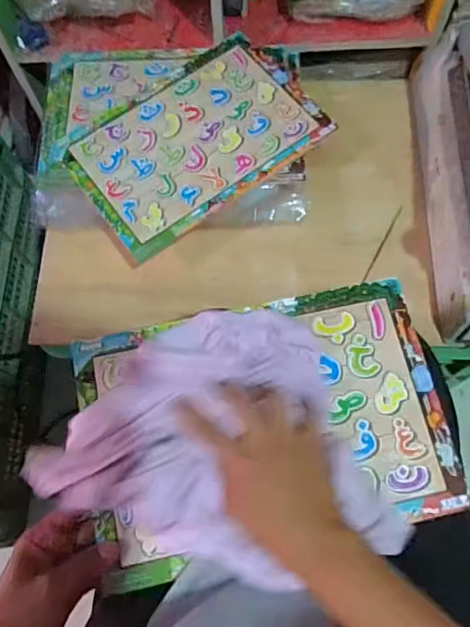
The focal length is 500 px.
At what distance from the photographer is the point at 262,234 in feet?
2.094

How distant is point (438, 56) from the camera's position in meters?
0.647

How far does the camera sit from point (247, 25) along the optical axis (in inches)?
28.18

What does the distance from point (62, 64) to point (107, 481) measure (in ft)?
1.939

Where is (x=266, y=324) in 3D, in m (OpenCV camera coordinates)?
(0.027, 0.009, 0.438)

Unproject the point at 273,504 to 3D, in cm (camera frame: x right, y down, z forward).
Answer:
(2.9, 14.3, 37.5)

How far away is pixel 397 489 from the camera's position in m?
0.414

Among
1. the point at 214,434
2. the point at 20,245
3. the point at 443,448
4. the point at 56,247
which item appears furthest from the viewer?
the point at 20,245

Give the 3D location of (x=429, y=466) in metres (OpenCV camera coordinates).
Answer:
(0.163, 0.128, 0.420)

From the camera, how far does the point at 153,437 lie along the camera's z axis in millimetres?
387

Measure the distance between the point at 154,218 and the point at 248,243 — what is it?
0.404 ft

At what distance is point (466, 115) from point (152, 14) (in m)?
0.457

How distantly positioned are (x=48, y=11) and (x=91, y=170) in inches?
9.76

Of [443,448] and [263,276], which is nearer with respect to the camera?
[443,448]

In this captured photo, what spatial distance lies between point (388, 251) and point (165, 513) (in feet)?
1.391

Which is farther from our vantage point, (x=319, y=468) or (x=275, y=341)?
(x=275, y=341)

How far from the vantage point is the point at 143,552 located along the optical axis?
0.398m

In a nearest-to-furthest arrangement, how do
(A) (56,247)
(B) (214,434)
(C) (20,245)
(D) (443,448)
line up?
(B) (214,434), (D) (443,448), (A) (56,247), (C) (20,245)

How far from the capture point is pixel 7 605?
1.174 ft

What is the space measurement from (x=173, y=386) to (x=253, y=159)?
34.1 centimetres

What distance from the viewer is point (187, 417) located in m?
0.391

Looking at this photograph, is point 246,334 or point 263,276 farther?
point 263,276

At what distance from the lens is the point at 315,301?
0.462 meters
